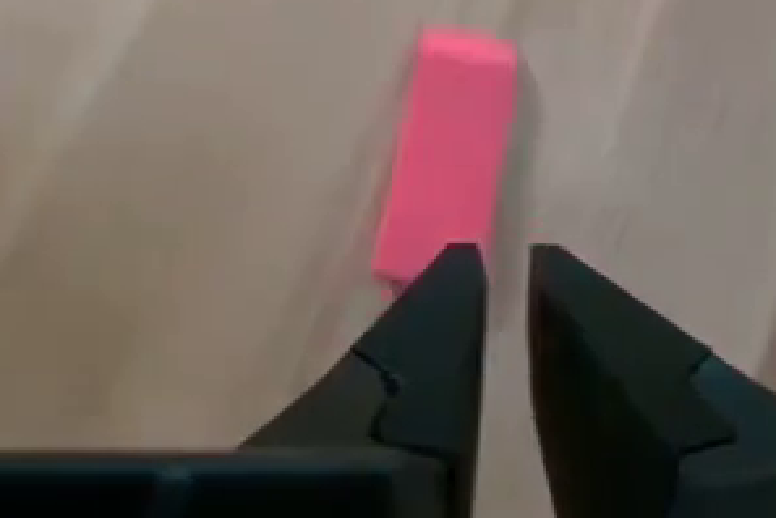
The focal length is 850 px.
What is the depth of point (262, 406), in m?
0.144
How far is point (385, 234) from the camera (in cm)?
15.1
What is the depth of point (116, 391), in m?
0.141
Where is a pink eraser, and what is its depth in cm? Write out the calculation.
Pixel: (448, 155)
Edge pixels: (396, 155), (499, 173)
Span in pixels = √((499 − 396)² + (173 − 155)²) = 105 px
Physical span ≈ 1.9 cm
Depth = focal length × physical span ÷ span in pixels = 850 × 1.9 ÷ 105 = 15.4 cm
